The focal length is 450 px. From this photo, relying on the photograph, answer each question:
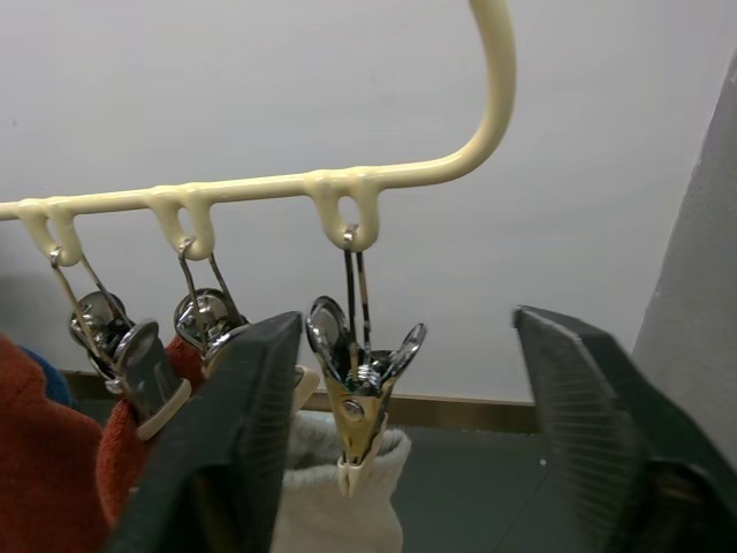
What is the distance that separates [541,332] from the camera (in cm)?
9.6

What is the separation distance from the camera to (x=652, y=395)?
0.069m

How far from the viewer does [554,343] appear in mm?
89

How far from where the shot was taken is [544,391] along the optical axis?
9.2 cm

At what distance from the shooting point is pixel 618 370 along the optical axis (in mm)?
73

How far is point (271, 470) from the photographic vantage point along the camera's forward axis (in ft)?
0.247

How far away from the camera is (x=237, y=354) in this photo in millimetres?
82

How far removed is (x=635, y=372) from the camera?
0.238 ft
